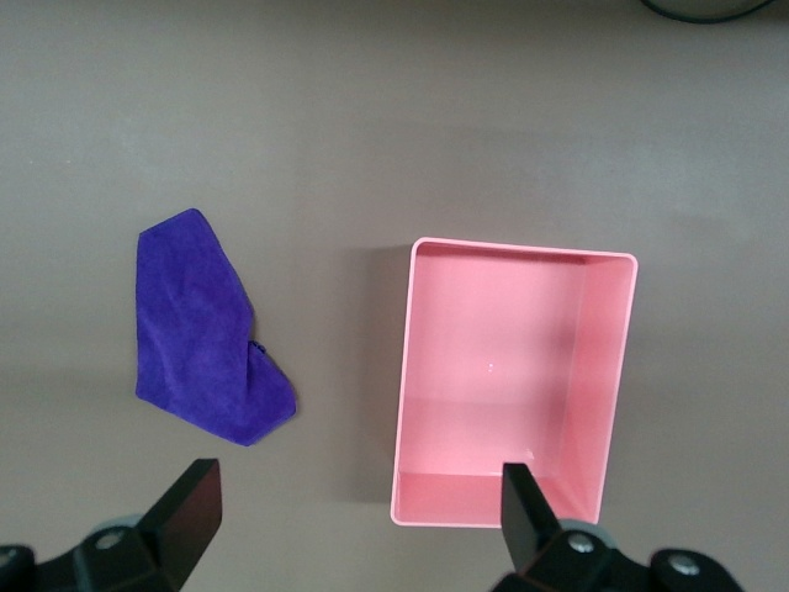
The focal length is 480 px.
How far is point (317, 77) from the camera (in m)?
0.545
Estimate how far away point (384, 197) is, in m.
0.570
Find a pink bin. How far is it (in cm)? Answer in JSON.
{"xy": [515, 329], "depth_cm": 59.7}
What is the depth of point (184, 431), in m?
0.600
